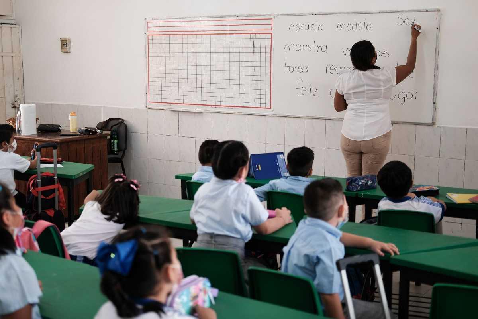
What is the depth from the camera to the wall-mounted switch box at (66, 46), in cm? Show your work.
Edges: (65, 37), (65, 53)
True size across the view: about 20.6 cm
Size in the image = 53 - 37 = 16 px
Focal length: about 560 px
Distance from the camera = focal length * true size / size in the image = 560 * 20.6 / 16 = 721.0 cm
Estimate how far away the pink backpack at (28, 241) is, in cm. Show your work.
Edges: (25, 227), (25, 253)
True size across the view: about 12.7 cm
Size in the image = 253 - 227 = 26 px
Distance from the camera = focal length * true size / size in the image = 560 * 12.7 / 26 = 273.5 cm
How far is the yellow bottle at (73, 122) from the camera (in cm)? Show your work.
Edges: (72, 111), (73, 133)
True size across the view: about 24.1 cm
Size in the image = sqrt((73 - 72)^2 + (133 - 111)^2) = 22 px
Distance from the camera = focal length * true size / size in the image = 560 * 24.1 / 22 = 613.5 cm
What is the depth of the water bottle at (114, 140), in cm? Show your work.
Edges: (114, 129), (114, 154)
True size across the view: about 30.8 cm
Size in the image = 154 - 129 = 25 px
Distance from the camera = focal length * true size / size in the image = 560 * 30.8 / 25 = 689.9 cm
